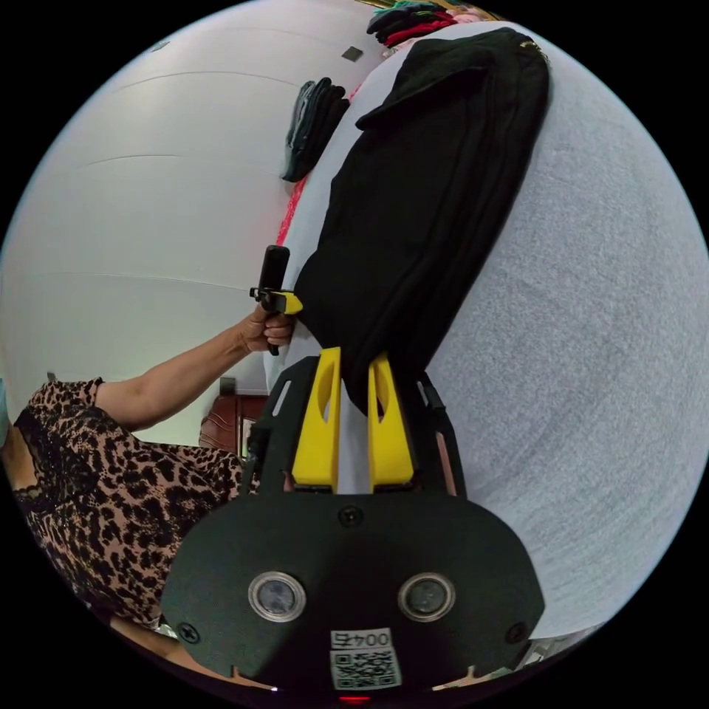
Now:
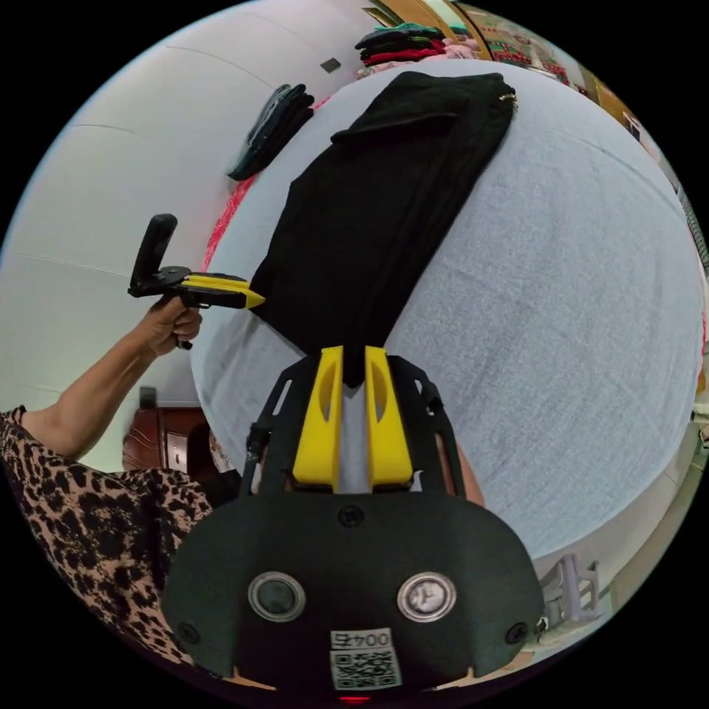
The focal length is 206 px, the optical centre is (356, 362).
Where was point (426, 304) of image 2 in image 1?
[476, 331]
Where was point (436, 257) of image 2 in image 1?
[492, 260]
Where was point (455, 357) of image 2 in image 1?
[505, 412]
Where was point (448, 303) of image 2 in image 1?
[506, 332]
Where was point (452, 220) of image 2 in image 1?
[510, 203]
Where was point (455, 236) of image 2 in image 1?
[516, 228]
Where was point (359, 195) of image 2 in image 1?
[392, 185]
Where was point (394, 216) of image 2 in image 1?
[432, 208]
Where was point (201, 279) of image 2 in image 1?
moved
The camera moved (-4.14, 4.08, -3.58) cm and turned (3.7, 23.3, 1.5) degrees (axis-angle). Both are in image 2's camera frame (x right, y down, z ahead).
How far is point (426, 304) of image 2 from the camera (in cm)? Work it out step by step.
Same point in image 1: (476, 331)
Lens distortion: too large to triangulate
Estimated depth: about 18.3 cm
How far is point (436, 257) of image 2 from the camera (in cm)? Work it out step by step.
Same point in image 1: (492, 260)
Lens distortion: too large to triangulate
Estimated depth: about 17.9 cm
